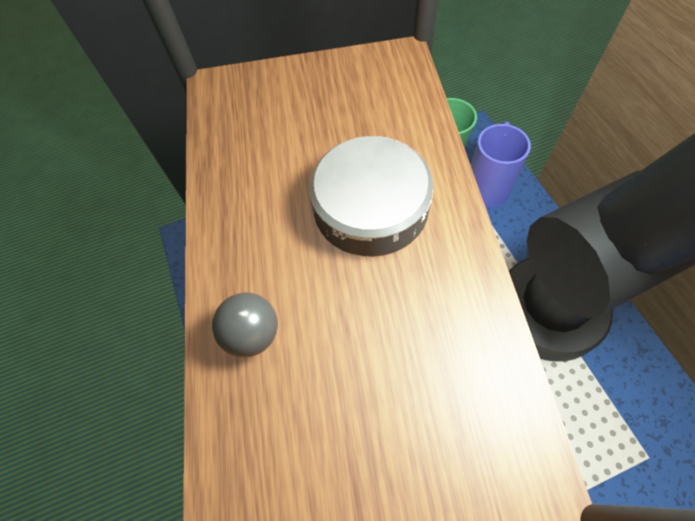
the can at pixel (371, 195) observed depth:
30.0 cm
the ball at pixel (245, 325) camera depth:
26.0 cm
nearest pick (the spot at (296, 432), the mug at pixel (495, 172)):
the spot at (296, 432)
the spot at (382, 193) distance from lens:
30.0 cm
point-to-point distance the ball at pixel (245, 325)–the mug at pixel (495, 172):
48.1 cm
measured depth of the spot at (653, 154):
79.7 cm
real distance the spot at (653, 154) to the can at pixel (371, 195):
73.6 cm
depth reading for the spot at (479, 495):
24.8 cm
